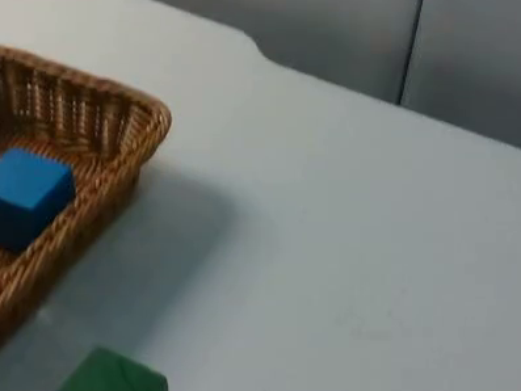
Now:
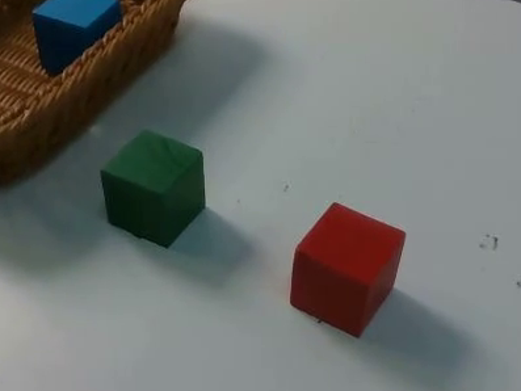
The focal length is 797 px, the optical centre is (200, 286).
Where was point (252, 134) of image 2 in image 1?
[223, 320]
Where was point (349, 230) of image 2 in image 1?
out of view
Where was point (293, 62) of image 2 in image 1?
[266, 222]
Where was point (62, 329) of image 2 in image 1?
out of view
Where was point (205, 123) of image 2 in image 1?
[169, 306]
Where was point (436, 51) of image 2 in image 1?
[423, 209]
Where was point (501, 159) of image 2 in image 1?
[504, 356]
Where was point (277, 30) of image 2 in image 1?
[248, 180]
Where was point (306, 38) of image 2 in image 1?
[280, 191]
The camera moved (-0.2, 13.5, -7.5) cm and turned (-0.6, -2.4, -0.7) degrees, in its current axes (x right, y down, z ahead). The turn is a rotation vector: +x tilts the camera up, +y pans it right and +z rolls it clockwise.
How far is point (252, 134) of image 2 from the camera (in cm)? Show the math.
In image 1: (223, 320)
Lens distortion: small
Without the rotation = (223, 320) rotated by (0.6, 2.4, 0.7) degrees = (256, 312)
Disparity in y = 312 - 134 = 178 px
Pixels from centre = 312 - 286 = 26 px
Depth = (focal length * move down - pixels from centre * move ahead) / disparity = (797 * 13.5 - 26 * (-7.5)) / 178 = (10759.5 - (-195)) / 178 = 10954.5 / 178 = 61.5 cm
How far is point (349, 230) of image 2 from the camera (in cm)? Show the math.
In image 1: out of view, so can't triangulate
Depth by eye ~ 47.2 cm
